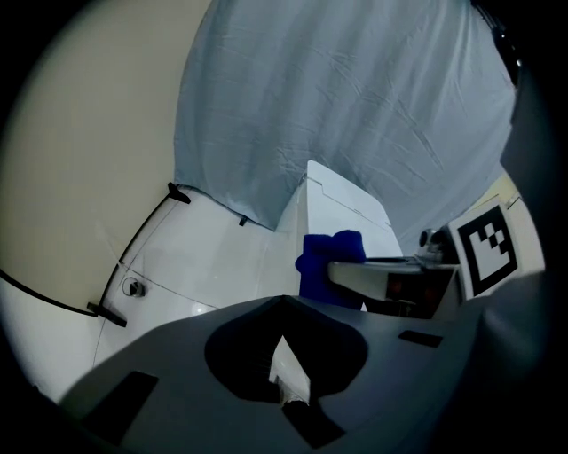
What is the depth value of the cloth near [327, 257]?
I'd estimate 0.161 m.

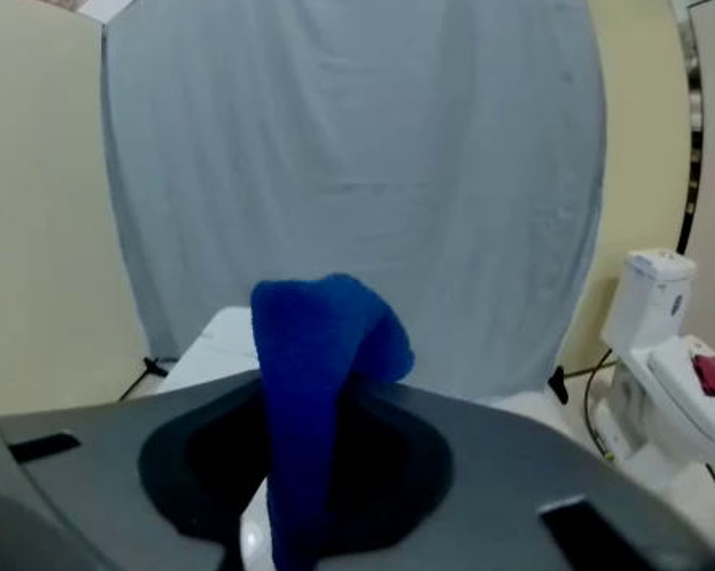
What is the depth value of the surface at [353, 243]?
I'd estimate 0.710 m.

